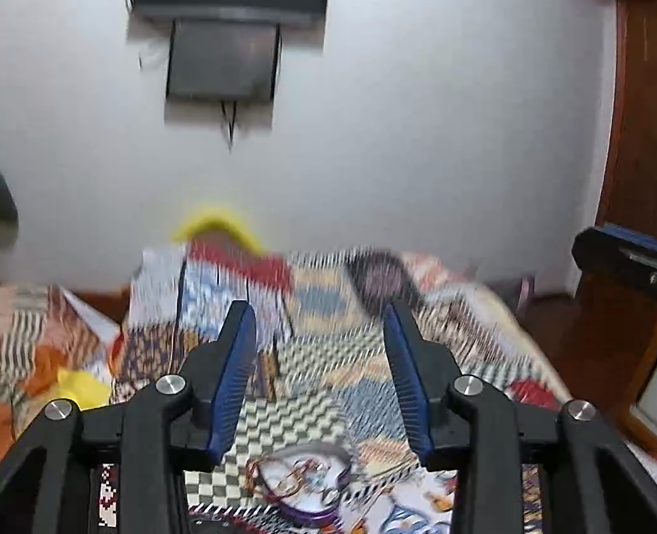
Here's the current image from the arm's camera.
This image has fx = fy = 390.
Prompt: Please tell me whether the point at 344,75 or the patchwork bedspread located at 321,312 is farther from the camera.
Response: That's the point at 344,75.

Prompt: Could you figure out which of the point at 591,99 and the heart-shaped purple jewelry tin located at 305,486 is farther away?
Response: It would be the point at 591,99.

Prompt: From the camera, how far is the point at 560,178, in cm?
Response: Depth: 182 cm.

Prompt: Distance of the point at 495,50 from the lens, in cm?
Response: Roughly 146 cm from the viewpoint.

Prompt: how much behind the point at 199,76 is the point at 134,242
In cm, please.
Response: It's 24 cm deeper.

Prompt: what depth is the point at 406,387 at
In cm, please.
Response: Estimated at 9 cm.

